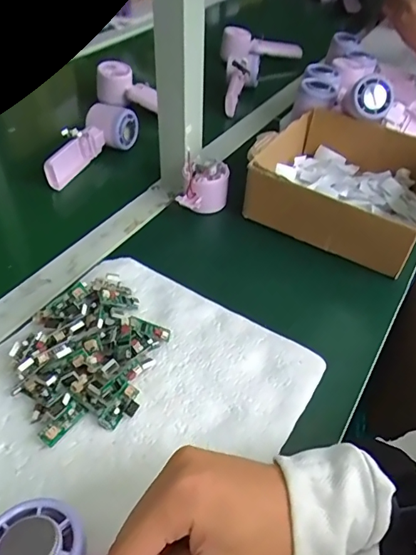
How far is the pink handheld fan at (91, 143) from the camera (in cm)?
64.4
